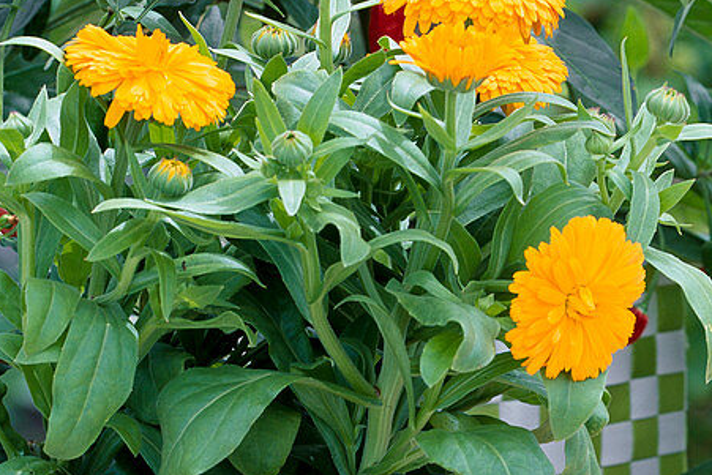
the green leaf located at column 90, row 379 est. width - 27 millimeters
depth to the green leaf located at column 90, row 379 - 998 millimeters
